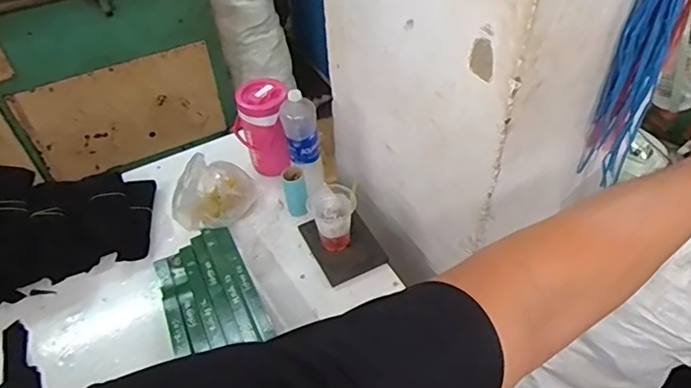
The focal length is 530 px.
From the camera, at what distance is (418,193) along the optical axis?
130.4 cm

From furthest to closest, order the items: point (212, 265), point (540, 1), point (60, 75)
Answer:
1. point (60, 75)
2. point (212, 265)
3. point (540, 1)

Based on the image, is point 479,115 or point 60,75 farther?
point 60,75

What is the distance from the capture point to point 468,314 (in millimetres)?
311

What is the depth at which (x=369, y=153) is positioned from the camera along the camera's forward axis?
147.7 cm

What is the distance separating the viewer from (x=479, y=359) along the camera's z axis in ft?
0.97

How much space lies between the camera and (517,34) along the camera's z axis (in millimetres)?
816

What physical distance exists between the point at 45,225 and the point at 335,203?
0.73 m

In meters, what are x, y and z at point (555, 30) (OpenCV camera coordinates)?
(0.332, -0.258, 0.830)

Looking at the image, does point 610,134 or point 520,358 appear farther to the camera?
point 610,134

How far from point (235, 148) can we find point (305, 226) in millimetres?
454

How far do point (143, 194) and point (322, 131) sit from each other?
4.398 feet

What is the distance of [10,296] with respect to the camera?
125.5cm

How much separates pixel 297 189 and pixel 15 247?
2.272ft

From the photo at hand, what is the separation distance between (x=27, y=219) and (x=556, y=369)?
1310 millimetres

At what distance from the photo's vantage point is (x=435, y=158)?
46.75 inches

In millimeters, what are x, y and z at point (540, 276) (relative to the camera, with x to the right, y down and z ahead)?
(122, 52, 331)

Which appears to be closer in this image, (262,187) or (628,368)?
(628,368)

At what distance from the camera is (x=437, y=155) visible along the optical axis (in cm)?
117.3

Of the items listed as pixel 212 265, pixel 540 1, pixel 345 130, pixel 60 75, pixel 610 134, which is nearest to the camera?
pixel 540 1

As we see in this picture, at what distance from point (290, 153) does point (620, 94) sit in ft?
2.49

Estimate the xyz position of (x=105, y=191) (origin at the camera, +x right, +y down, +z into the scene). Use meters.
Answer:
(-0.650, -0.008, 1.423)

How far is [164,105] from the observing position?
2.52 meters
